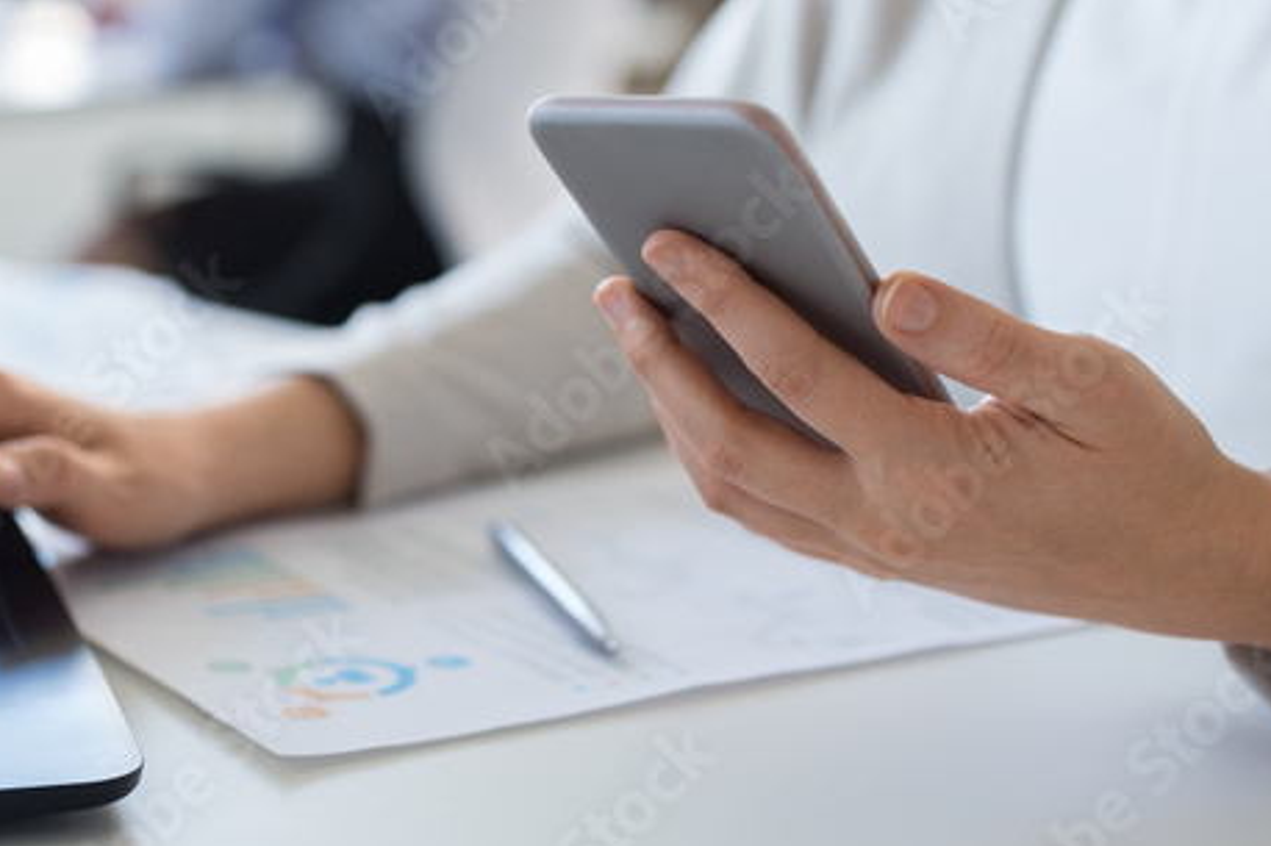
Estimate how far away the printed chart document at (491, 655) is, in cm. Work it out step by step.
Edges: (56, 568), (1063, 624)
Actual size across the view ≈ 37.5 cm
Size in pixels = √((1063 - 56)² + (624 - 568)²) = 1009 px
Focal length ≈ 2220 px
Distance = focal length × actual size / size in pixels = 2220 × 37.5 / 1009 = 82.5 cm
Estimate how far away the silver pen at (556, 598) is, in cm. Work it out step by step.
Edges: (492, 525), (619, 654)
Actual size across the view ≈ 6.9 cm
Size in pixels = √((619 - 492)² + (654 - 525)²) = 181 px
Distance = focal length × actual size / size in pixels = 2220 × 6.9 / 181 = 84.6 cm
